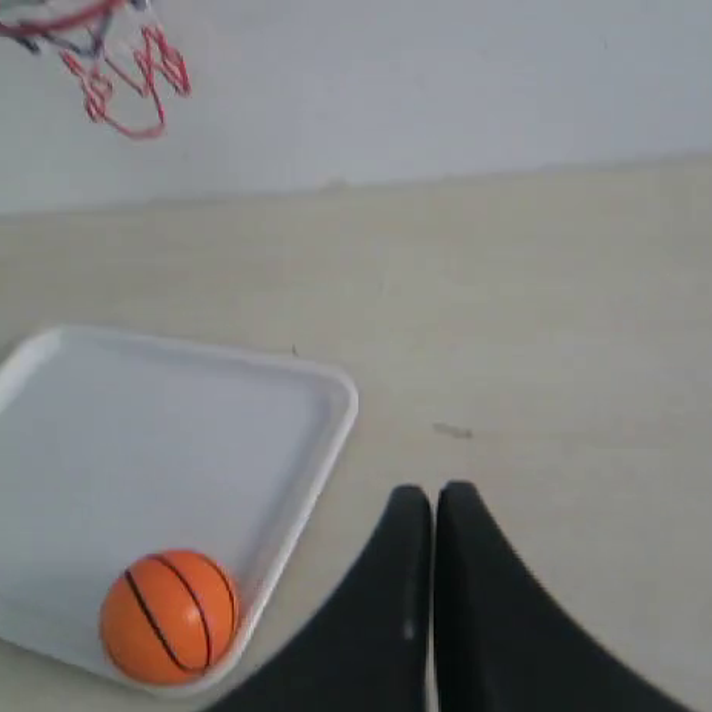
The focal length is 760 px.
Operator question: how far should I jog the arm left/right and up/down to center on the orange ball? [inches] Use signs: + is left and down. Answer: +4.3, +5.9
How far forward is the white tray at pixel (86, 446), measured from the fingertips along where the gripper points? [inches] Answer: 12.5
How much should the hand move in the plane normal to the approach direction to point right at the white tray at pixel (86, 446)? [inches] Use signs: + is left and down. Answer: +8.3, +6.1
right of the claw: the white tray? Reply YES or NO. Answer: NO.
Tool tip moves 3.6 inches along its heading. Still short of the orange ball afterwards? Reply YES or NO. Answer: YES.
